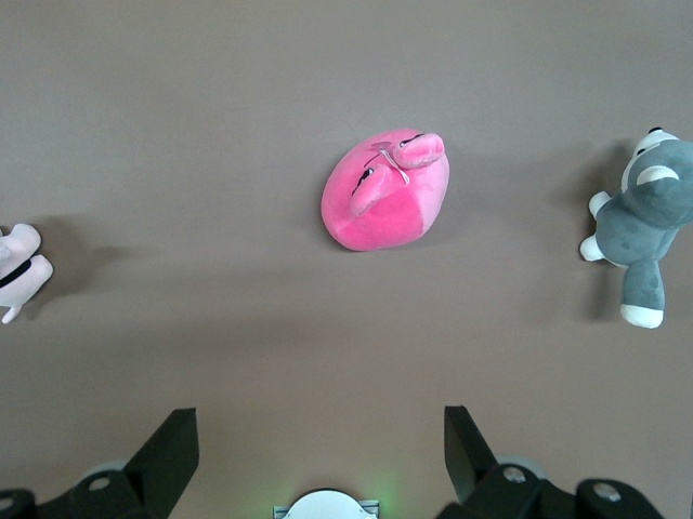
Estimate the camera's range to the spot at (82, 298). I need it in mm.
648mm
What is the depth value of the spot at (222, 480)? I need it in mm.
711mm
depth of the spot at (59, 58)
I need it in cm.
59.2cm
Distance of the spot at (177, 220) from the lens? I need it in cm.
63.8cm
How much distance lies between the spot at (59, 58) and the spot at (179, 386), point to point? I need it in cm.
52.0cm
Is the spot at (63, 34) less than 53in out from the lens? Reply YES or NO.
YES
